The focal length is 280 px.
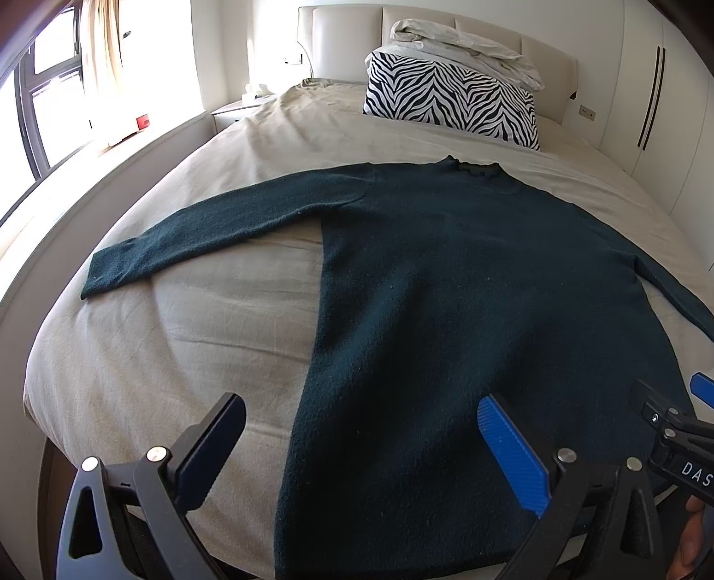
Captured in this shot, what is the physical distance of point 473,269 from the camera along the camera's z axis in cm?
26.0

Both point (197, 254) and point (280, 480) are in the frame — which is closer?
point (280, 480)

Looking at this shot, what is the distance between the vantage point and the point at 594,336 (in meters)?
0.23

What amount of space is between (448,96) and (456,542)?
100.3cm

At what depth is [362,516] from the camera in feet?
0.43

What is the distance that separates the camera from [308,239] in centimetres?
32.3

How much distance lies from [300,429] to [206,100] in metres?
2.19

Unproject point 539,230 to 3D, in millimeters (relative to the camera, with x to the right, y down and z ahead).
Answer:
(260, -91, 342)

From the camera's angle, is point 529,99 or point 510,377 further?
point 529,99

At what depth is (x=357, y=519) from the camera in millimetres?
130

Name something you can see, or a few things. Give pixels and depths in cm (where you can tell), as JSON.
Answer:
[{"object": "nightstand", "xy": [231, 113], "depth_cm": 142.8}, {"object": "bed", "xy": [199, 316], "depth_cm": 24.7}, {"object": "dark teal long-sleeved sweater", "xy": [452, 293], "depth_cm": 23.7}, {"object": "window", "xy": [47, 108]}, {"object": "zebra-print pillow", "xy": [452, 99], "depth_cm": 71.7}]

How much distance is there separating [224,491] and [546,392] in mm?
253

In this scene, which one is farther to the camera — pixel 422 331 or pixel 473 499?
pixel 422 331

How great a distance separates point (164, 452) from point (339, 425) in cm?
12.4

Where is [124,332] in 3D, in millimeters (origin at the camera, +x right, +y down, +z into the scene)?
(-249, 39, 227)

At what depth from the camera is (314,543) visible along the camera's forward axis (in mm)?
117

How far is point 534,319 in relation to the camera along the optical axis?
22.0 cm

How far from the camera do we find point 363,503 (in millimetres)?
137
